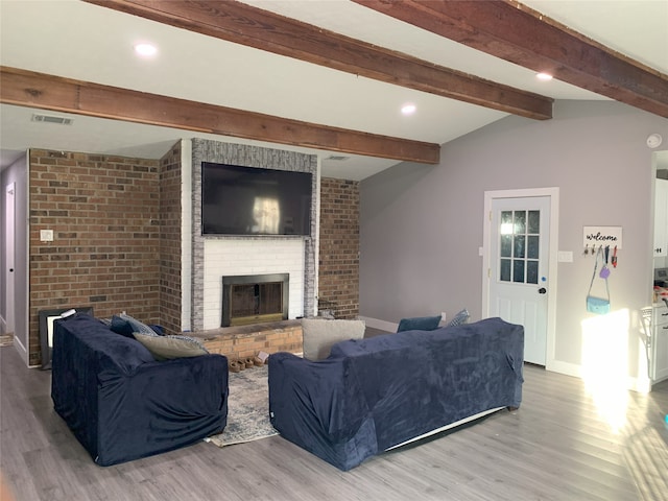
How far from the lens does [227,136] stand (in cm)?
529

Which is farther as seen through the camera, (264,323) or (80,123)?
(264,323)

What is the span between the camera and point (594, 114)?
5258 mm

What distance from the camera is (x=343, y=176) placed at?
7.78 meters

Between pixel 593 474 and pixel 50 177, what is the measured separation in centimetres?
561

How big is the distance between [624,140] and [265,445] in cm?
439

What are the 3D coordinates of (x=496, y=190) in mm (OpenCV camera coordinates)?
(1956, -723, 6176)

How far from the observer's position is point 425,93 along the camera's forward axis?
4969 mm

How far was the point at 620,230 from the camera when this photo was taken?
16.7 ft

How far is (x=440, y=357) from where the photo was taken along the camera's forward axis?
3654 millimetres

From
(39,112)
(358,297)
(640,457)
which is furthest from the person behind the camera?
(358,297)

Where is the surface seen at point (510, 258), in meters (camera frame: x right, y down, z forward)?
(2.09, 0.09, 6.06)

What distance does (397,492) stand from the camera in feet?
9.68

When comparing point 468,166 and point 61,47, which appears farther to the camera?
point 468,166

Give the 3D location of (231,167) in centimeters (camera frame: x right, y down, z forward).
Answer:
(-114, -92, 570)

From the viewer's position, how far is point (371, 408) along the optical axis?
3285 mm

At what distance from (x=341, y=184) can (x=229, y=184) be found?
8.46ft

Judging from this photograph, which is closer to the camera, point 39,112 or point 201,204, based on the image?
point 39,112

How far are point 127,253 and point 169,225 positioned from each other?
64 cm

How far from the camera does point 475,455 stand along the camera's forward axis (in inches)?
136

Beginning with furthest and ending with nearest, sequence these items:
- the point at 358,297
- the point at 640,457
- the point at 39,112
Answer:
1. the point at 358,297
2. the point at 39,112
3. the point at 640,457

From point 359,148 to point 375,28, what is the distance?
105 inches

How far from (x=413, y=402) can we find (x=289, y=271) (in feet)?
10.4
